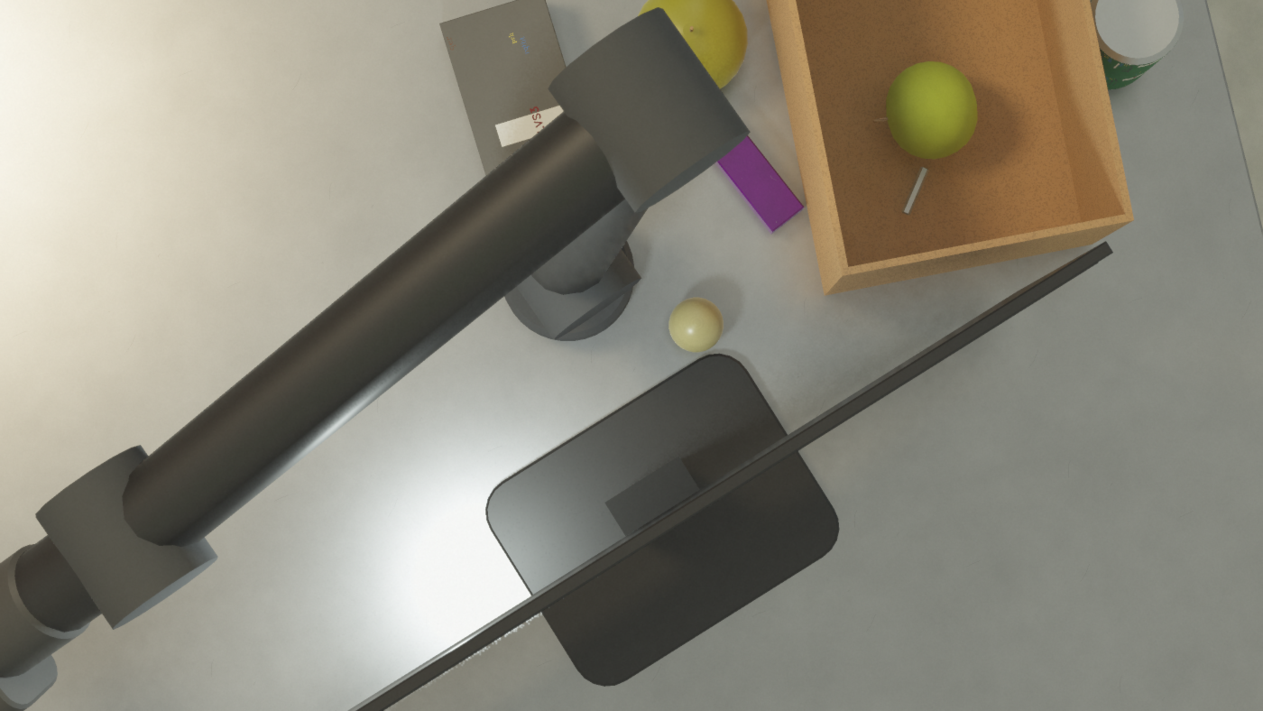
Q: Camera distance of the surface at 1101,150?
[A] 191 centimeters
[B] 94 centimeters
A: [A]
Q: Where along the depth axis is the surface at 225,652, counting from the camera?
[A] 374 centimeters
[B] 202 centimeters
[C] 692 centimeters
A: [B]
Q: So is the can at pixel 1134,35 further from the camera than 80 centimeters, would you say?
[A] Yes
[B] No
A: [A]
